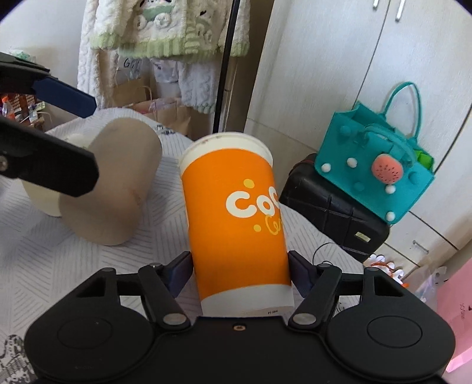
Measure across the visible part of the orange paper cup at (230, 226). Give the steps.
Actual size ≈ 5.7 cm
Edges: (188, 233), (281, 218)
Size in pixels = √((281 - 188)² + (233 - 218)²) = 94 px
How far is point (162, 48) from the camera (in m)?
0.439
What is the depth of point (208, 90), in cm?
79.6
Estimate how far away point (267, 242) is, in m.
0.115
